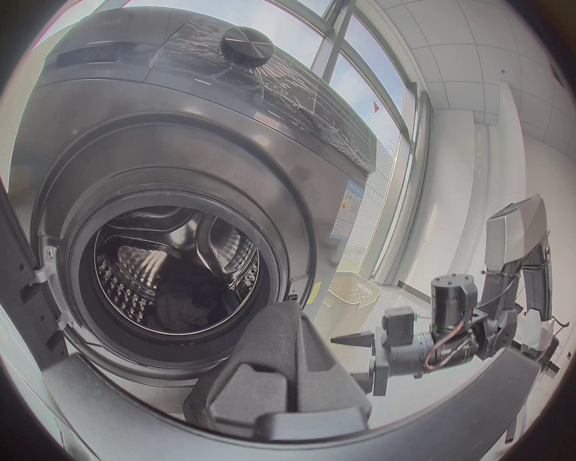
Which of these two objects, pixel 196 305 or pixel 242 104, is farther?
pixel 196 305

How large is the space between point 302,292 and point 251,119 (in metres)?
0.293

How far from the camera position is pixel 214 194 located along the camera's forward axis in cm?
16.0

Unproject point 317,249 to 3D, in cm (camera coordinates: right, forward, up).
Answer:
(5.3, 27.1, -3.4)

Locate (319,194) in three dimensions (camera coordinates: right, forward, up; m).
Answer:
(0.049, 0.232, 0.055)

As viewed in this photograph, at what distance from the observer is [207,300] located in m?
0.351

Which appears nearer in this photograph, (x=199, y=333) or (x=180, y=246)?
(x=199, y=333)

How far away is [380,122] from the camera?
129.7cm

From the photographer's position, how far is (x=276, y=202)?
0.671 ft

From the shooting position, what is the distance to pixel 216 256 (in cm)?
47.7

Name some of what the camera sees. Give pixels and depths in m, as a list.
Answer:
- basket (350, 296): 0.889 m

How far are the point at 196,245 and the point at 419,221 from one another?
96.23 inches

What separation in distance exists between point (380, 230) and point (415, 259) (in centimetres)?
76.6

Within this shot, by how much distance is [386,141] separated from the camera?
1441 millimetres

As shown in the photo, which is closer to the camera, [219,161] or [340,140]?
[219,161]

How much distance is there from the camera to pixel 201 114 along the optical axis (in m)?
0.119

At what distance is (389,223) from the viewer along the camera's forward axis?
1.653 m

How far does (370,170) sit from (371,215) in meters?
1.579
